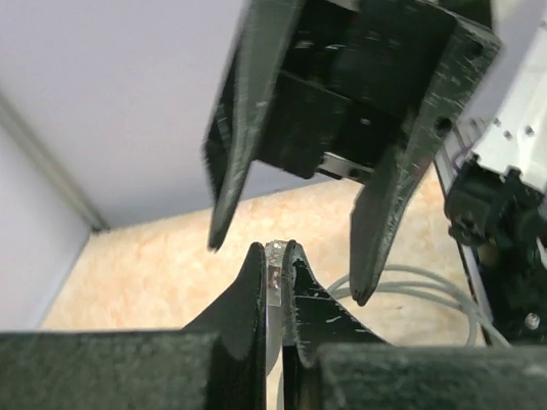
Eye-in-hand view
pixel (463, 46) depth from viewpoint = 7.0in
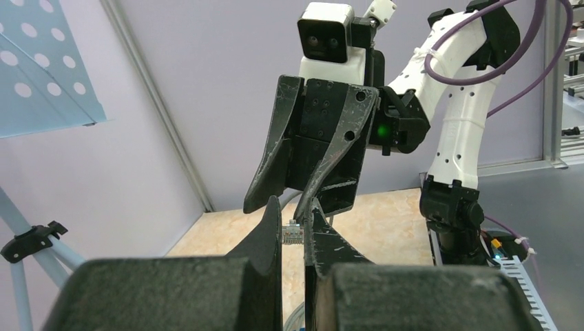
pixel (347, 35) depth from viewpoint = 9.1in
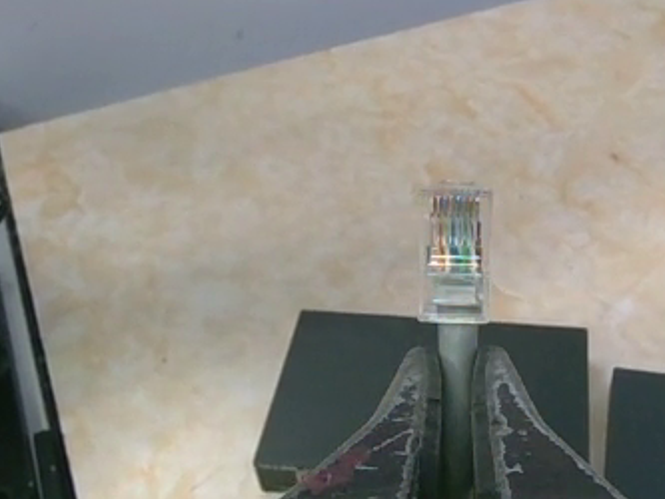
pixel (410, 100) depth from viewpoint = 26.6in
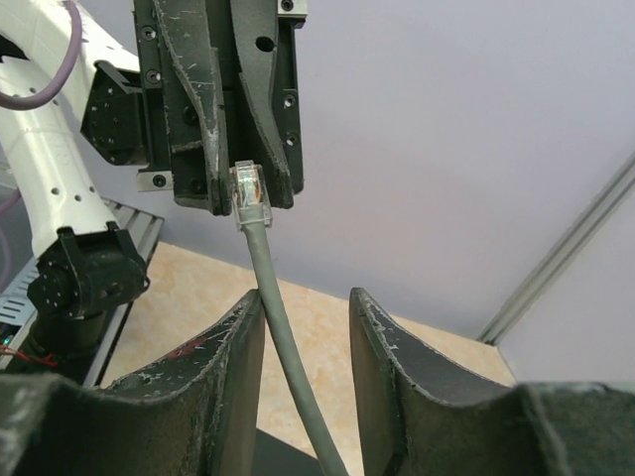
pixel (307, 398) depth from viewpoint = 5.1in
